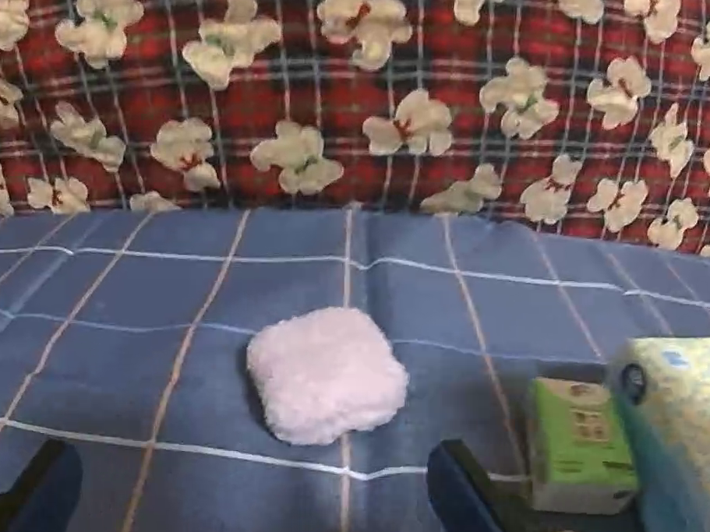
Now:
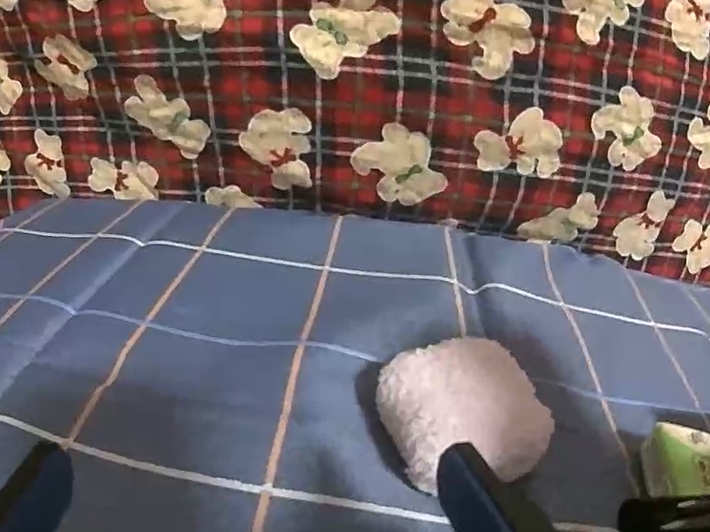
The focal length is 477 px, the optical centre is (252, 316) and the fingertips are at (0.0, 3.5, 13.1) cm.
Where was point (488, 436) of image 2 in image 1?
[336, 391]
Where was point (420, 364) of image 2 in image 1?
[280, 332]
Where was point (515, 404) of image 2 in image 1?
[367, 362]
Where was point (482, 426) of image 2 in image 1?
[330, 382]
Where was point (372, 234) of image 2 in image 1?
[276, 224]
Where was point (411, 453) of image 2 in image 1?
[265, 407]
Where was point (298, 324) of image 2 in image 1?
[195, 309]
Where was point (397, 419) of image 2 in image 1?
[258, 380]
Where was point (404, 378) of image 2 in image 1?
[264, 345]
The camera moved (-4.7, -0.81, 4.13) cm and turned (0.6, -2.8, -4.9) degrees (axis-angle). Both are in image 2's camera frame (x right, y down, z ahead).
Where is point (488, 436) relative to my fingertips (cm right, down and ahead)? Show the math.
Same point in image 1: (336, 391)
Lens distortion: too large to triangulate
Estimated depth ≈ 16.1 cm
Right of the camera ≈ 8.9 cm
Down from the camera ≈ 4.6 cm
Offset = (right, down, depth) − fingertips = (8.9, 4.6, 16.1) − (0.0, 3.5, 13.1) = (8.9, 1.1, 3.0) cm
Between the fingers? no
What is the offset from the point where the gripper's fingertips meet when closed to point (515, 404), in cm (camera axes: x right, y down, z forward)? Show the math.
Same point in image 1: (367, 362)
Lens distortion: too large to triangulate
Estimated depth ≈ 17.2 cm
Right of the camera ≈ 10.8 cm
Down from the camera ≈ 3.6 cm
Offset = (right, down, depth) − fingertips = (10.8, 3.6, 17.2) − (0.0, 3.5, 13.1) = (10.8, 0.1, 4.1) cm
Between the fingers? no
